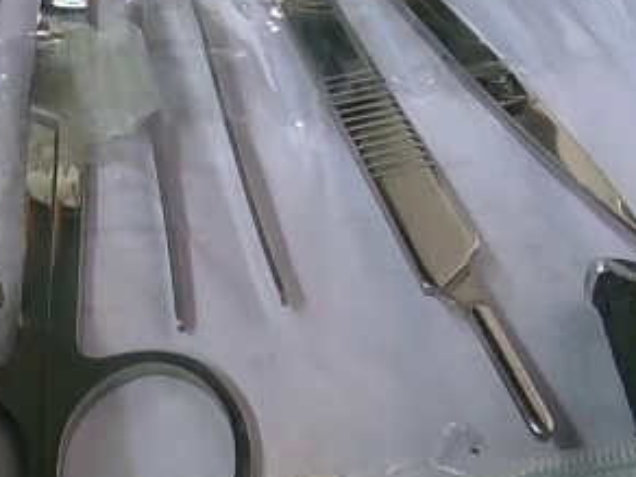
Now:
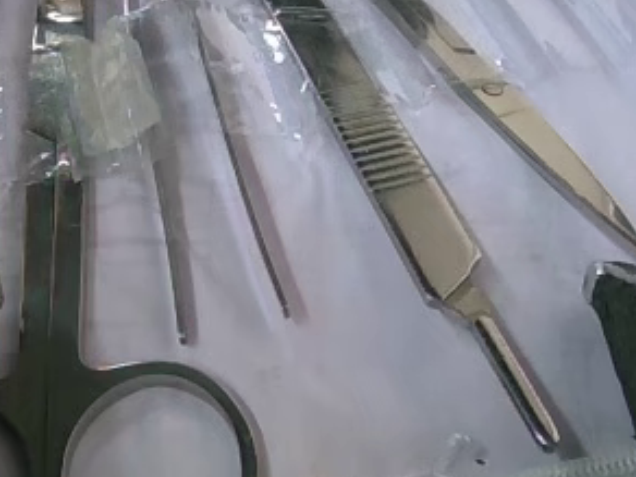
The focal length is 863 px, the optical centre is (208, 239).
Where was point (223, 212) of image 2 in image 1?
[223, 200]
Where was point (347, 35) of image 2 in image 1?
[351, 23]
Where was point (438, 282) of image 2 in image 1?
[436, 270]
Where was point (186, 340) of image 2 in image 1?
[184, 328]
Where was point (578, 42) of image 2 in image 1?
[584, 30]
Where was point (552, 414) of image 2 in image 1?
[548, 404]
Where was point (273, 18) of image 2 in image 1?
[277, 5]
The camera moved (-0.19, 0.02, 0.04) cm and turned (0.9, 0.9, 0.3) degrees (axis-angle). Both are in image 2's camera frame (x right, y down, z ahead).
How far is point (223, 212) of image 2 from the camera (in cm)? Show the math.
Match in image 1: (223, 200)
Lens distortion: small
Corrected for the turn = (223, 200) rotated by (-0.9, -0.9, -0.3) degrees = (209, 214)
Parallax in x = 209 - 223 = -14 px
Pixels from centre = 209 - 208 = 1 px
Depth = (focal length * move right - pixels from centre * move ahead) / parallax = (863 * (-0.19) - 1 * 0.04) / (-14) = (-163.97 - 0.04) / (-14) = -164.01 / (-14) = 11.7 cm
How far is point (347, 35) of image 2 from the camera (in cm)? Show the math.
Match in image 1: (351, 23)
Lens distortion: small
Corrected for the turn = (351, 23) rotated by (-0.9, -0.9, -0.3) degrees = (336, 37)
Parallax in x = 336 - 347 = -11 px
Pixels from centre = 336 - 208 = 128 px
Depth = (focal length * move right - pixels from centre * move ahead) / parallax = (863 * (-0.19) - 128 * 0.04) / (-11) = (-163.97 - 5.12) / (-11) = -169.09 / (-11) = 15.4 cm
